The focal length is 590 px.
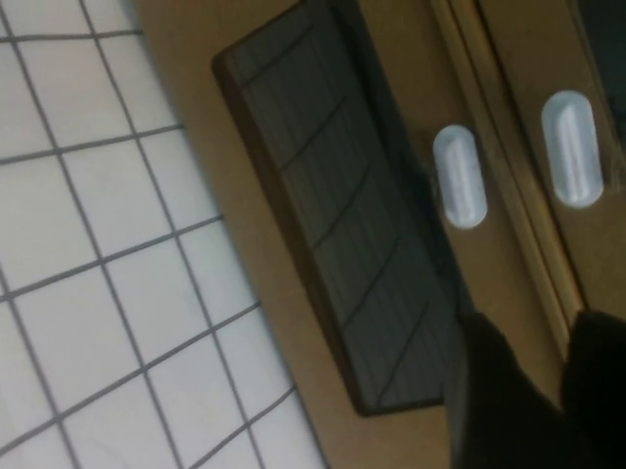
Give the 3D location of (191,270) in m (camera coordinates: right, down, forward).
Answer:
(-0.056, 0.014, 0.293)

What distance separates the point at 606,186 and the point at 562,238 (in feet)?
0.081

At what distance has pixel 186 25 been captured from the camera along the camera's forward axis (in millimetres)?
277

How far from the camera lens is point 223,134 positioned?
0.945ft

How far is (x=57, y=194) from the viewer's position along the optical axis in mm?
252

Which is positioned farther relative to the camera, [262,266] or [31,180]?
[262,266]

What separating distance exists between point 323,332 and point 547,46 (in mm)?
161

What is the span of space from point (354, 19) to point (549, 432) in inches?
8.04

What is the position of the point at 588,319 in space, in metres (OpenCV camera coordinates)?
(0.052, 0.014, 0.110)

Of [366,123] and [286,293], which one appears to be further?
[286,293]

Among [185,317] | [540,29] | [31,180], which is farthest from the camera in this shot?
[185,317]

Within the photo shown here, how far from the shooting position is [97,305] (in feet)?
0.827

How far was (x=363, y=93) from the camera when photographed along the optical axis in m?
0.250

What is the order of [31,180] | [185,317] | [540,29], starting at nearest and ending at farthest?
[540,29] < [31,180] < [185,317]

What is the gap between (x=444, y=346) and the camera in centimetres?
26.4

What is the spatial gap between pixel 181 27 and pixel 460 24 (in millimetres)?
130

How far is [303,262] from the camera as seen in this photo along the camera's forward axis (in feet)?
0.949

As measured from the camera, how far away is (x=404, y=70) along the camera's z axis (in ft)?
0.780

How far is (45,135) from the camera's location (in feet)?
0.839

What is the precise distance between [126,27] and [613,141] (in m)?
0.230

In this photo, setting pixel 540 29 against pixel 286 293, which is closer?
pixel 540 29

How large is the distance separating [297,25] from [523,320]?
6.12 inches

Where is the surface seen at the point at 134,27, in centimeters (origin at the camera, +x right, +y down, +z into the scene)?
(-8.7, -10.9, 30.4)
